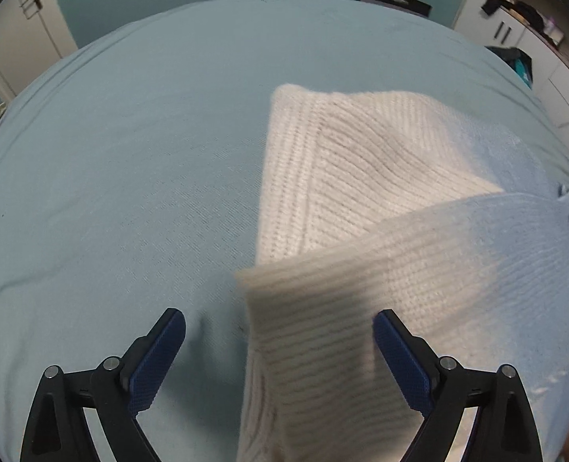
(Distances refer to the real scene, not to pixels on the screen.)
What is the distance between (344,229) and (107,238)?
181mm

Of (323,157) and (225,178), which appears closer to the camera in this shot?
(323,157)

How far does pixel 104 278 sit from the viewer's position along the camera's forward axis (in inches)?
5.90

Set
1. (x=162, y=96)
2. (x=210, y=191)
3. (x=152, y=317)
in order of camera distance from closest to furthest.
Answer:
(x=152, y=317)
(x=210, y=191)
(x=162, y=96)

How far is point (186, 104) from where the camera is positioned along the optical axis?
21.4cm

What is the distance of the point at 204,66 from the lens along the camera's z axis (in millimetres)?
241

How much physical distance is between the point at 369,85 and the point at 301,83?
8.0 cm

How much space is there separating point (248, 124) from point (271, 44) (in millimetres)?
170

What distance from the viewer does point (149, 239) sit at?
163 millimetres

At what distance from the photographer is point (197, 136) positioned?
0.198 metres

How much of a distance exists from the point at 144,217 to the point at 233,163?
8.3 centimetres

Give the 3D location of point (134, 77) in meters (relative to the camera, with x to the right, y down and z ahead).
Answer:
(-0.205, -0.215, 0.240)

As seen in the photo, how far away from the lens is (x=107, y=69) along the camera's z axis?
25.9cm

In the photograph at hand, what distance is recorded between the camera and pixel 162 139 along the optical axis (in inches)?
7.74

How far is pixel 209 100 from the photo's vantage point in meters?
0.215

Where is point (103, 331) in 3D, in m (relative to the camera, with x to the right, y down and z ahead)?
(-0.135, 0.074, 0.134)

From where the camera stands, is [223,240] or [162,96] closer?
[223,240]

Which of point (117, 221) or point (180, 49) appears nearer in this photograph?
point (117, 221)

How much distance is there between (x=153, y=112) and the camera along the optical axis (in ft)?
0.692

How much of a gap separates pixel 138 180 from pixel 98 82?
26.5cm

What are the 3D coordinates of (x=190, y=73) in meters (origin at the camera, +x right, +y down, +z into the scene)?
(-0.113, -0.194, 0.236)

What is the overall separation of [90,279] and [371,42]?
1.535 feet

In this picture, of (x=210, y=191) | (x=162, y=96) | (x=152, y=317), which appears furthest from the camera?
(x=162, y=96)
